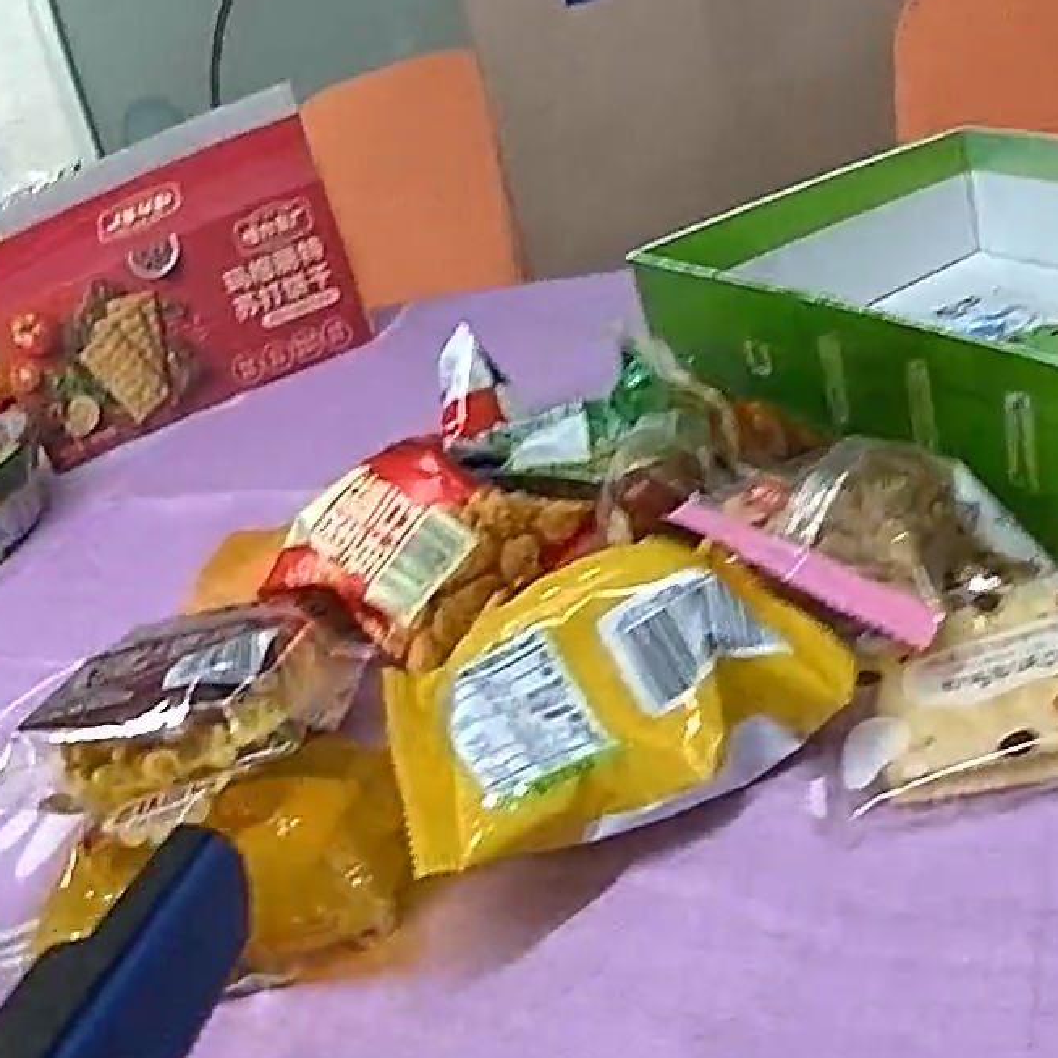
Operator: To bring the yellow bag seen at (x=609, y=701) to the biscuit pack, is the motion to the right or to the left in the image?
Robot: right
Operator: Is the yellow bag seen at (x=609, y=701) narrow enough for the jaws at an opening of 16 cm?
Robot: yep
